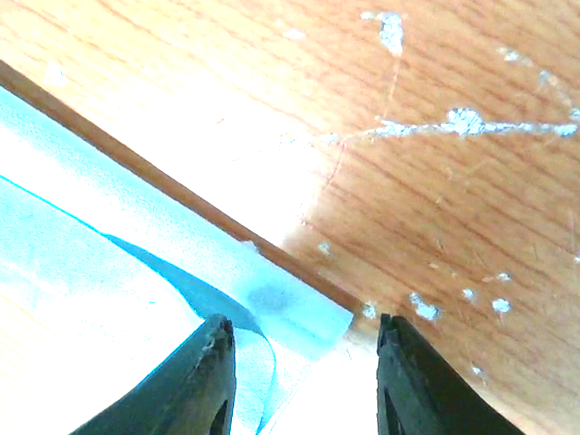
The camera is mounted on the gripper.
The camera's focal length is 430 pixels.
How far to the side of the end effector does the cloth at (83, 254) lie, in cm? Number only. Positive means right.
-5.8
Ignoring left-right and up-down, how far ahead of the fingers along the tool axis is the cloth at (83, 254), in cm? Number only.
1.9
